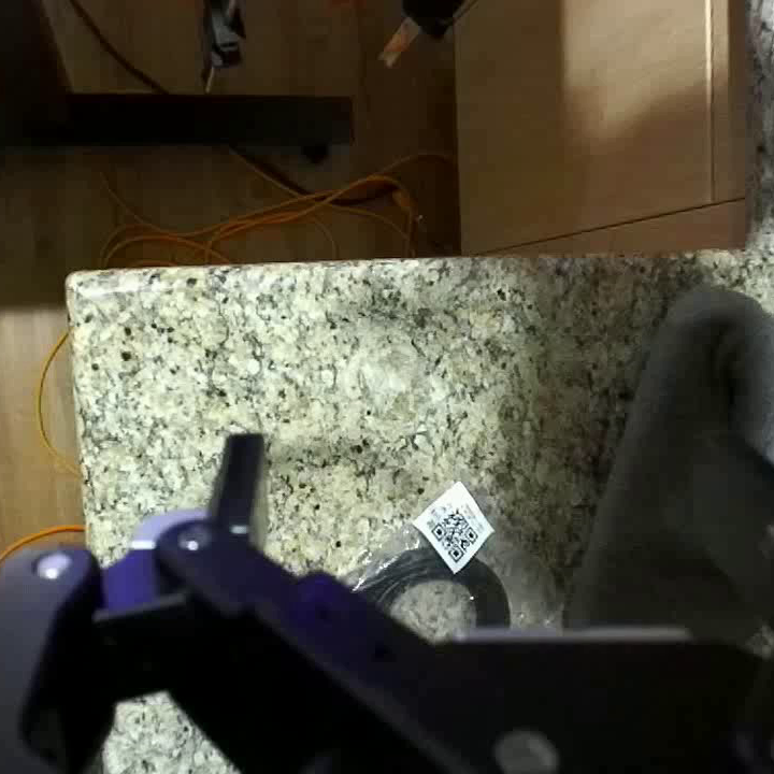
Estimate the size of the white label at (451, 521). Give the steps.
Real size ~ 5.0 cm
Edges: (435, 501), (476, 551)
Apparent size = sqrt((476 - 435)**2 + (551 - 501)**2) = 65 px
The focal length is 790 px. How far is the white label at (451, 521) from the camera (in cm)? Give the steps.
Distance from the camera = focal length * real size / apparent size = 790 * 5.0 / 65 = 60.8 cm
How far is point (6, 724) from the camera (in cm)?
8.0
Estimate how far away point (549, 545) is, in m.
0.636
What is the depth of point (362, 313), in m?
0.585
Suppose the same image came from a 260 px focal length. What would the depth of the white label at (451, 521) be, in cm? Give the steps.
Distance from the camera = focal length * real size / apparent size = 260 * 5.0 / 65 = 20.0 cm
